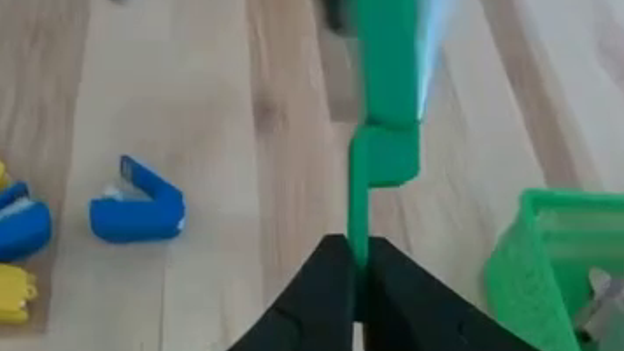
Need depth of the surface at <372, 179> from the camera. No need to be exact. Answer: Around 0.10 m.
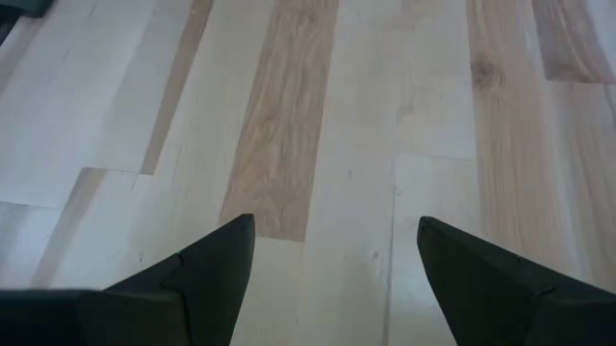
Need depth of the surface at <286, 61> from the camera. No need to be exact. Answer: Around 0.20 m.
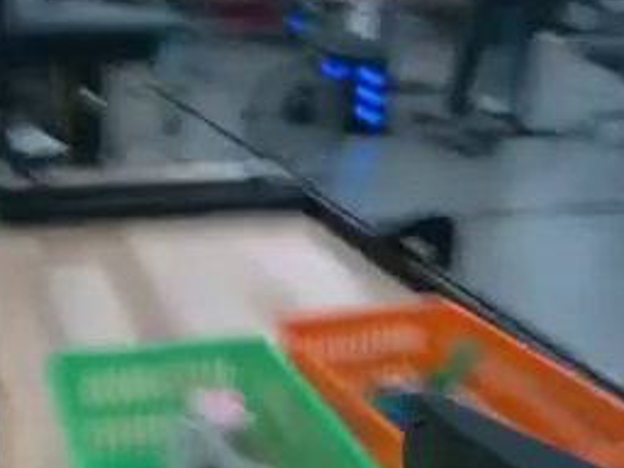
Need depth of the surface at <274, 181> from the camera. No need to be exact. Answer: Around 0.84 m.
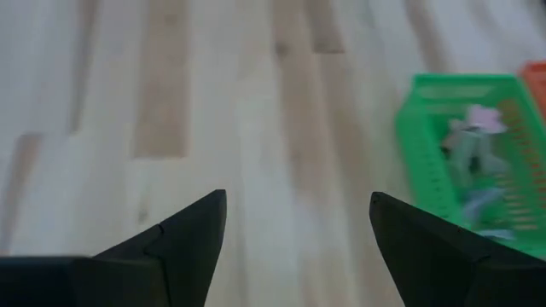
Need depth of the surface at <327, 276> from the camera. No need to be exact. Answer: Around 0.22 m.
